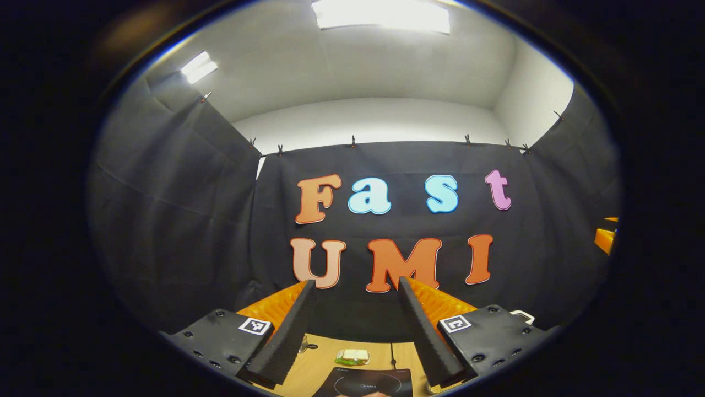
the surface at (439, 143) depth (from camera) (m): 0.991
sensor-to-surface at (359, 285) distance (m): 0.729
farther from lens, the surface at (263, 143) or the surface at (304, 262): surface at (263, 143)
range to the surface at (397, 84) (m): 1.865
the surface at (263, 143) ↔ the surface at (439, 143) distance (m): 2.139
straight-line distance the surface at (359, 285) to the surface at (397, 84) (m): 2.636
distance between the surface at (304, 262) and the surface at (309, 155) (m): 0.784
